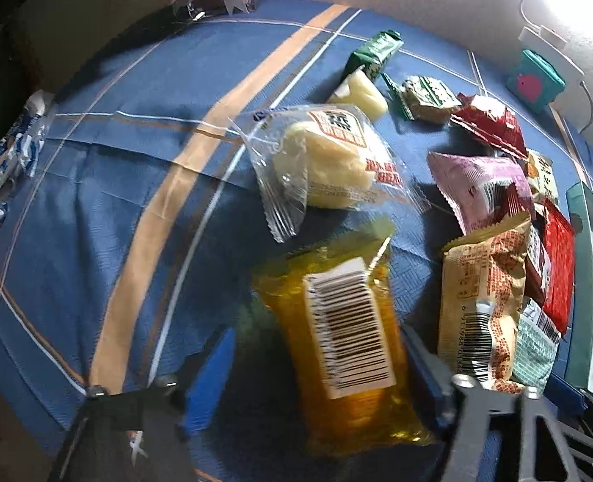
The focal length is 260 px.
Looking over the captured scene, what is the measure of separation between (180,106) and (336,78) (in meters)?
0.143

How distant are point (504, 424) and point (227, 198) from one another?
0.175 metres

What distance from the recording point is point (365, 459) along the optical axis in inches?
4.05

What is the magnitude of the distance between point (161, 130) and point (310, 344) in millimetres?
197

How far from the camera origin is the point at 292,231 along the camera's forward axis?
116 mm

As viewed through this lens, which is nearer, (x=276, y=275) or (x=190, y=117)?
(x=276, y=275)

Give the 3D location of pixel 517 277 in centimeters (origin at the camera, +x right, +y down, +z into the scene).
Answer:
(11.2, 1.6, 9.6)

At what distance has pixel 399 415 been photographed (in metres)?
0.080

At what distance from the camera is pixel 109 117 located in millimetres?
193

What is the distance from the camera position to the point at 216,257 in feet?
0.472

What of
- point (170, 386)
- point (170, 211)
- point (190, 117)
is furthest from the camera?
point (190, 117)

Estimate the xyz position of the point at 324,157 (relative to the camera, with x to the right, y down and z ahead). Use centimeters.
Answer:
(1.3, -3.9, 11.8)

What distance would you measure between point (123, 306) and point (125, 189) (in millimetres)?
85

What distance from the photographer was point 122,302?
0.132m

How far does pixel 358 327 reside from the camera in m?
0.089

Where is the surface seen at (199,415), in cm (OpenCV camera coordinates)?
(-3.2, 5.4, 6.4)

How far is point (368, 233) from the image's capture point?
0.115m

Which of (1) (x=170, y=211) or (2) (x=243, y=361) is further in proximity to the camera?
(1) (x=170, y=211)

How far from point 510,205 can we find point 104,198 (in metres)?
0.285

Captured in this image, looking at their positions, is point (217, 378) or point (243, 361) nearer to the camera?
point (217, 378)

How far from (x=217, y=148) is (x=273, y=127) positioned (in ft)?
0.221

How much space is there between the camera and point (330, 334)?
9.1 centimetres

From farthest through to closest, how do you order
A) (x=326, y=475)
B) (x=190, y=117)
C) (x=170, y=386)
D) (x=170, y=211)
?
(x=190, y=117)
(x=170, y=211)
(x=326, y=475)
(x=170, y=386)
